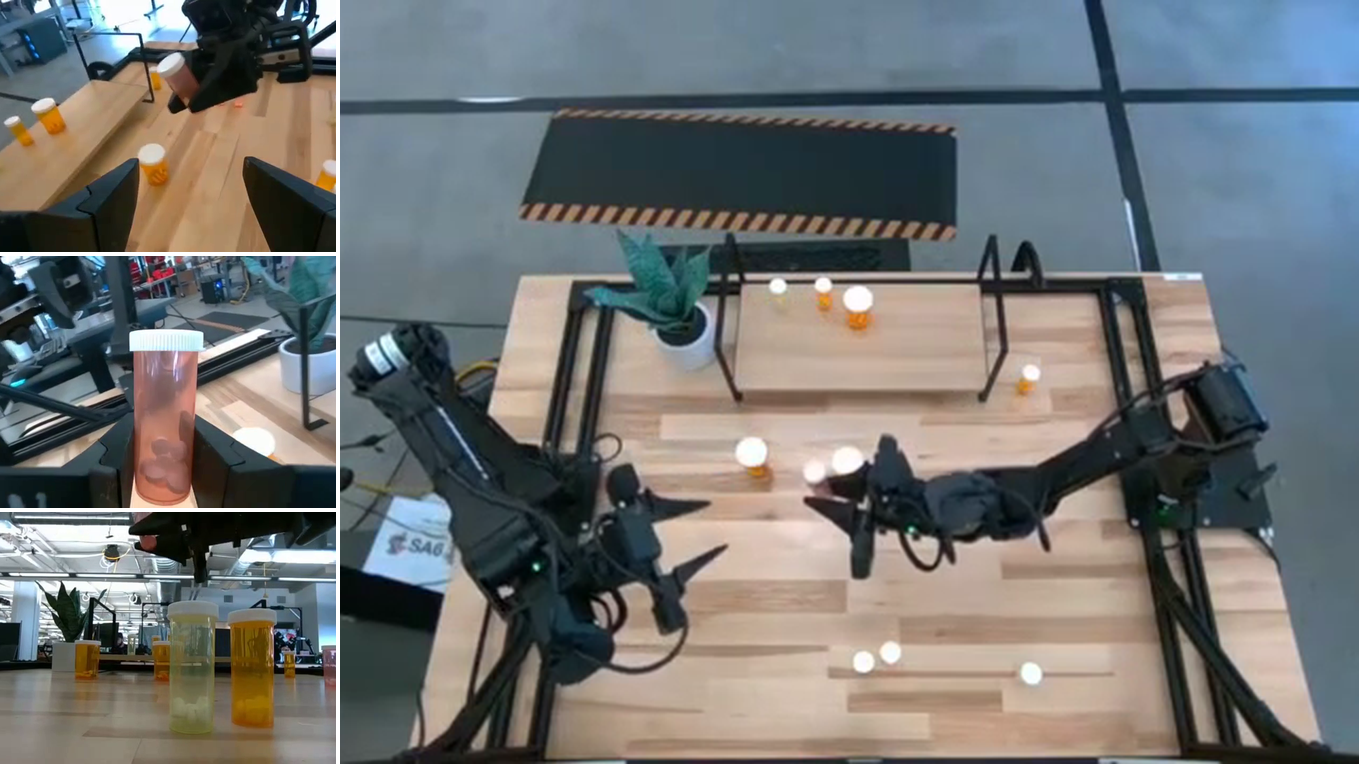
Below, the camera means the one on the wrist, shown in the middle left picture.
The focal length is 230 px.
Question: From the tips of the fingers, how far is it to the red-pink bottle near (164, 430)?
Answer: 31 mm

